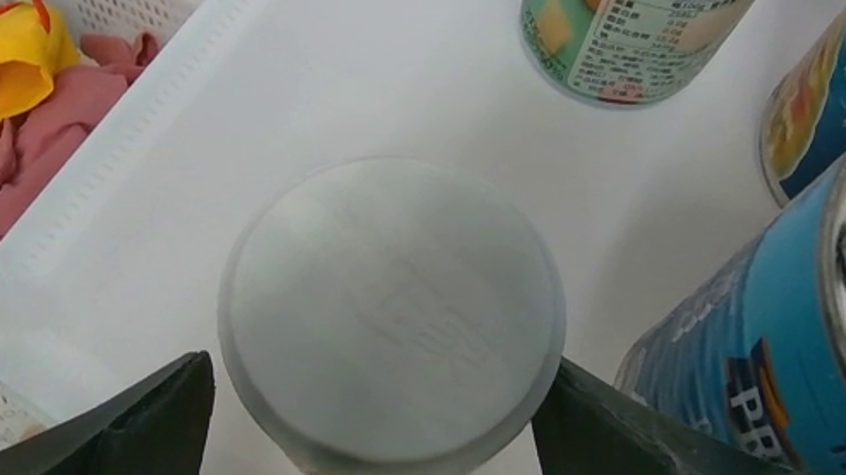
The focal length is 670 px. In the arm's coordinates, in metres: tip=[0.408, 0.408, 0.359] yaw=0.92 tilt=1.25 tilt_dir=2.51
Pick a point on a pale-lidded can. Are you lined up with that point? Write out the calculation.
Pale-lidded can: pixel (788, 357)
Going straight down, the gripper lands at: (370, 362)
Error right in the picture ≈ 0.065 m
Error up in the picture ≈ -0.013 m
Picture right, in the arm's axes = (cos(yaw), sin(yaw)) = (cos(0.92), sin(0.92)) = (0.606, 0.796)
Picture up, in the arm's axes = (-sin(yaw), cos(yaw)) = (-0.796, 0.606)
Move = error right × picture right + error up × picture up = 0.065 × (0.606, 0.796) + (-0.013) × (-0.796, 0.606) = (0.050, 0.044) m
New position = tip + move = (0.408, 0.408) + (0.050, 0.044) = (0.458, 0.452) m
Distance to move = √(0.050² + 0.044²) = 0.067 m
Lined up (within 0.02 m)? 0.067 ≥ 0.02, so no
